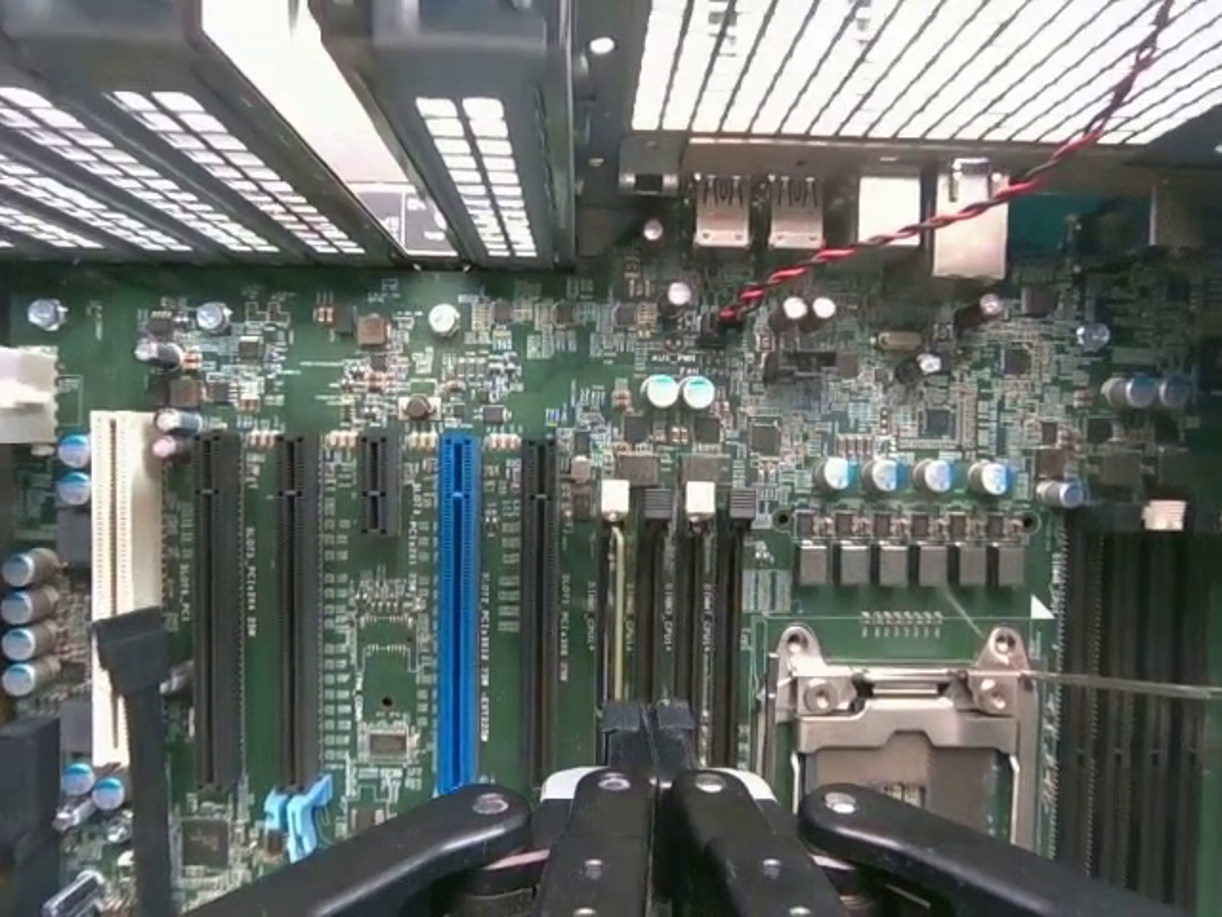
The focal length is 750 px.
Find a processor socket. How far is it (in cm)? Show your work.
Position in the image: (898, 736)
Edge pixels: (784, 728), (1038, 738)
Size in the image = √((1038 - 784)² + (738 - 728)²) = 254 px
Physical size ≈ 6.9 cm
Distance = focal length × physical size / size in the image = 750 × 6.9 / 254 = 20.4 cm
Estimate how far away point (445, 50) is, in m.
0.086
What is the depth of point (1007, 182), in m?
0.167
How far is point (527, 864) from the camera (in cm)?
9.4
